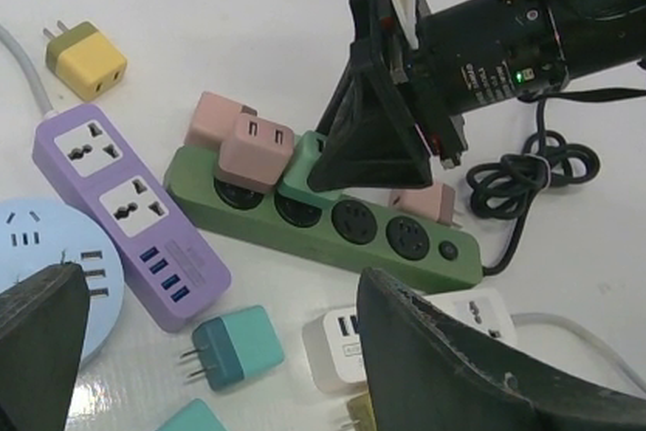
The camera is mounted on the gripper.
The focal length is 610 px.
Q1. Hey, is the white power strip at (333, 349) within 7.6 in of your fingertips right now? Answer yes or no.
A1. no

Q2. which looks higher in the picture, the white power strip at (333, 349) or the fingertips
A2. the fingertips

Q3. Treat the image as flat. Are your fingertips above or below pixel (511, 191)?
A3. below

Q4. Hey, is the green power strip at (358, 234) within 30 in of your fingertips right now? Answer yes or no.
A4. yes

